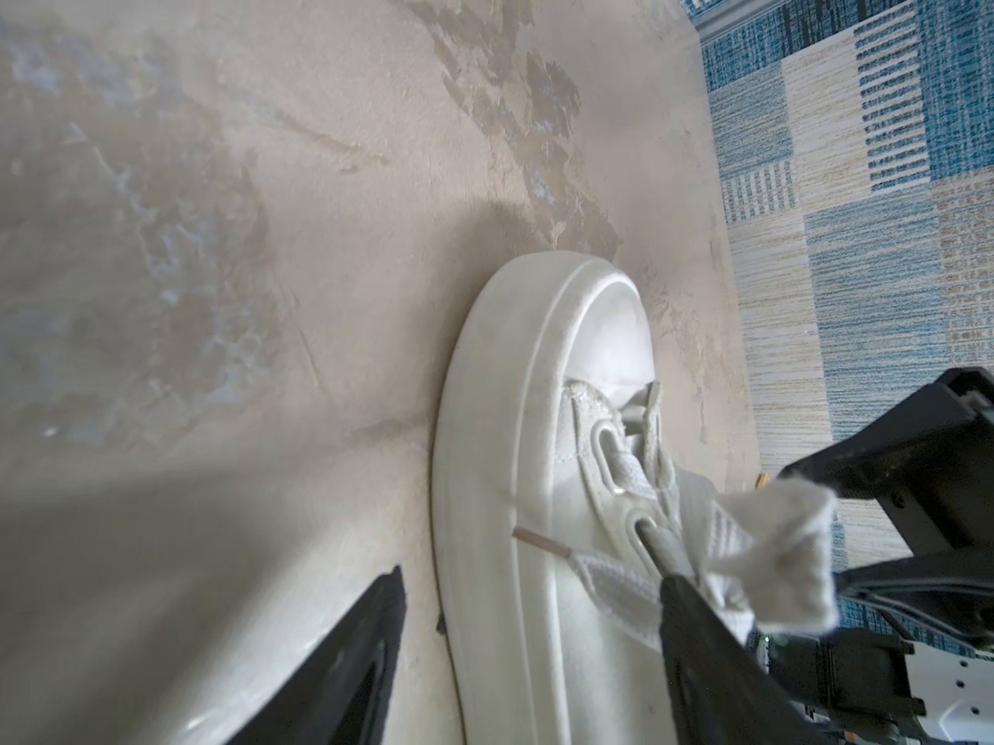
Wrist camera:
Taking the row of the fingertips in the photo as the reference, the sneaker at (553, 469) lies above it.
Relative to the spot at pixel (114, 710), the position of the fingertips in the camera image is higher.
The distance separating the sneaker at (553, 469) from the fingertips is 3.7 centimetres.
